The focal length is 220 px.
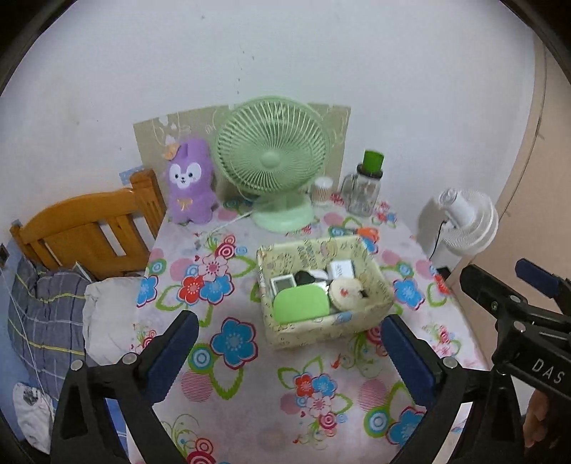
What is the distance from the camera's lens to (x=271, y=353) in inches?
13.41

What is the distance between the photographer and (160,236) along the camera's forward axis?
52.5 centimetres

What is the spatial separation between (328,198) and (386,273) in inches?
11.08

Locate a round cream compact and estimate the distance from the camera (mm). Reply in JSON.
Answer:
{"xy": [346, 291], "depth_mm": 365}

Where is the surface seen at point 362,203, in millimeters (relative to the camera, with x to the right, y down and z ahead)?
(203, -126, 566)

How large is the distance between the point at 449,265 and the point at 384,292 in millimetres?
1438

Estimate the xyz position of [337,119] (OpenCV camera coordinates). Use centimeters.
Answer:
(13.9, -36.4, 52.4)

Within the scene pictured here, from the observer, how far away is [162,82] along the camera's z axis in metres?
0.355

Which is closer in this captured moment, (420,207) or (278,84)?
(278,84)

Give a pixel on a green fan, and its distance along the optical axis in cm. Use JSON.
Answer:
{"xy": [273, 161], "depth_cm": 36.3}

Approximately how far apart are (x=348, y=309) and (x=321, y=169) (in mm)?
270

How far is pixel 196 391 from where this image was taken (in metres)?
0.281

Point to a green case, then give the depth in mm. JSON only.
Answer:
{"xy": [302, 305], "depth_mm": 344}

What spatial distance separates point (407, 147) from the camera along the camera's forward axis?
0.611 m

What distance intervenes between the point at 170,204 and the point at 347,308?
0.500 meters

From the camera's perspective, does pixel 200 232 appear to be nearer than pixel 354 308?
No

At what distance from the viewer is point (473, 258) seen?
3.432ft

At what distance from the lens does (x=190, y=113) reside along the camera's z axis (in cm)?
43.9

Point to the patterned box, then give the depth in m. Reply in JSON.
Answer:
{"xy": [332, 330], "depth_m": 0.311}

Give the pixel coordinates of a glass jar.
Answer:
(362, 193)

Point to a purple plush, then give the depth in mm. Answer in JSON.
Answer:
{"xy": [189, 182], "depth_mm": 489}

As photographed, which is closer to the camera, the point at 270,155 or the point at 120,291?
the point at 270,155

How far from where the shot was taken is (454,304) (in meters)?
0.401
